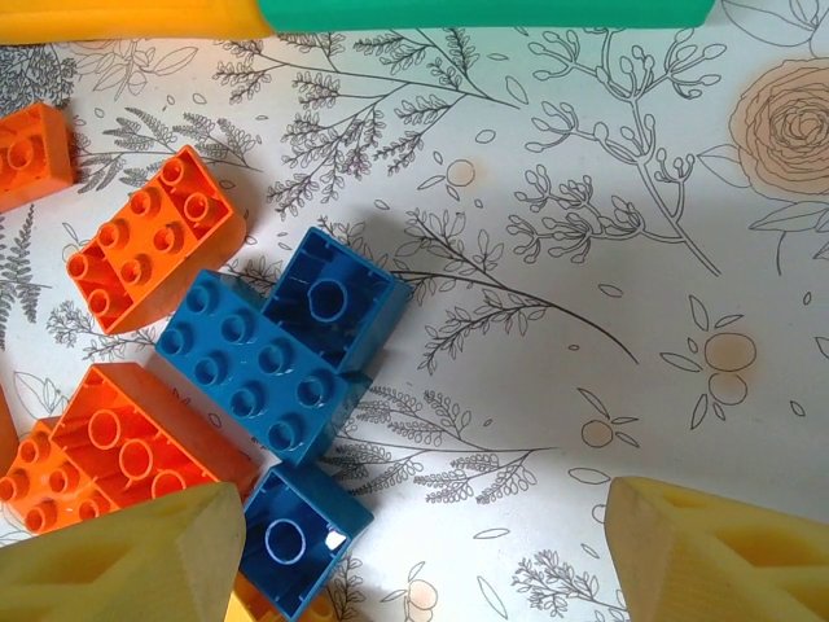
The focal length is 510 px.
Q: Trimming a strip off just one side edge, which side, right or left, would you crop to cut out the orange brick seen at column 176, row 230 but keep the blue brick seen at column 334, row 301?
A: left
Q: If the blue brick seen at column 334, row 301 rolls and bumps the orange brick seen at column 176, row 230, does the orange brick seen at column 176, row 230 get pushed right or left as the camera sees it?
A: left
